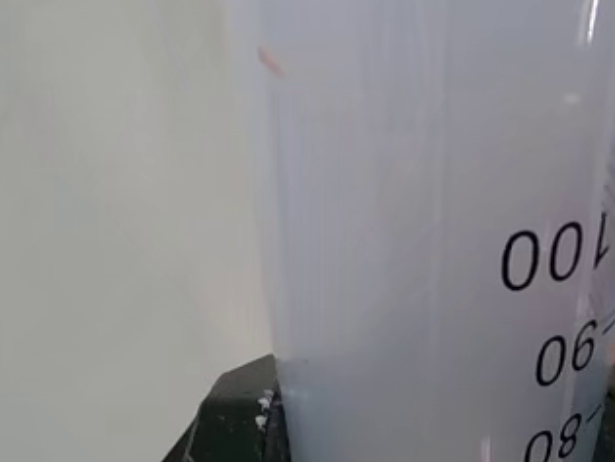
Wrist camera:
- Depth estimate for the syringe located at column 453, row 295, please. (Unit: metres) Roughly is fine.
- 0.06 metres, roughly.
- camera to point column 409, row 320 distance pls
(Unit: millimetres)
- That's 66 millimetres.
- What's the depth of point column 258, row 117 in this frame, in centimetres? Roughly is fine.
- Point column 258, row 117 sits about 7 centimetres away.
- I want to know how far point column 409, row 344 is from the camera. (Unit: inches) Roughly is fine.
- It's 3 inches away.
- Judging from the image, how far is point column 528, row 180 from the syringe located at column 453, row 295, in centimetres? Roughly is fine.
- roughly 1 centimetre
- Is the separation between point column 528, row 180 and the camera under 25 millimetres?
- no
